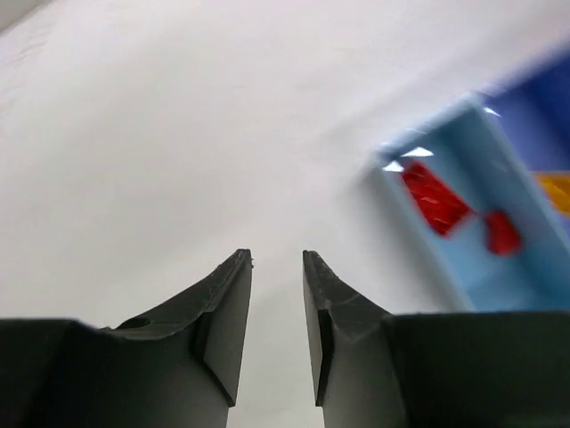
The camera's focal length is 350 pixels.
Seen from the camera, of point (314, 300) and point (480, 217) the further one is point (480, 217).
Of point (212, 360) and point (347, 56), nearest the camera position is point (212, 360).
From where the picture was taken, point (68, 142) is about 0.349 m away.
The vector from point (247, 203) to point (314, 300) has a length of 0.236 m.
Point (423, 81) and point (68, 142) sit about 0.345 m from each other.
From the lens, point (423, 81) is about 0.298 m away.
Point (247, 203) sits 0.321 m from the camera.
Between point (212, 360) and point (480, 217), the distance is 0.278 m.
